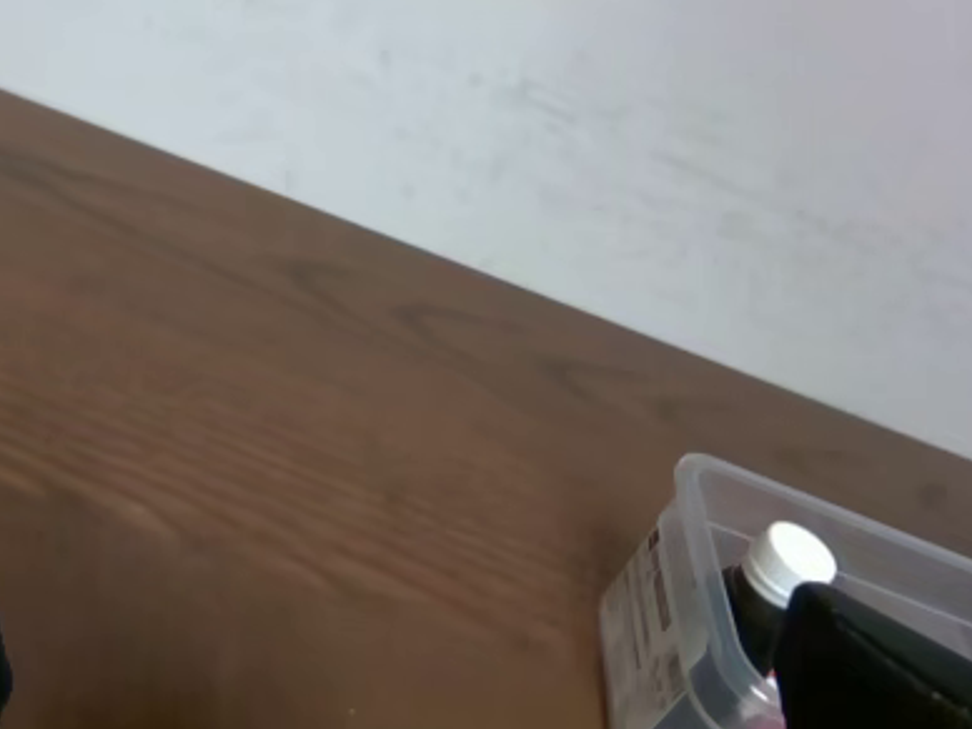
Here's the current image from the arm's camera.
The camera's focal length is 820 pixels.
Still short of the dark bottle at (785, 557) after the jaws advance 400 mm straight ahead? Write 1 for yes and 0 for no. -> 0
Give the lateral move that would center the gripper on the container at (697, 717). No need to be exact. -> 12 cm to the right
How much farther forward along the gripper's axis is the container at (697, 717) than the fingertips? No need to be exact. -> ~14 cm
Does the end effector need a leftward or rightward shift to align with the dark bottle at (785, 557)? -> right
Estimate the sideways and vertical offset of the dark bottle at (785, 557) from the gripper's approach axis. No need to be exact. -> 16 cm to the right and 14 cm down
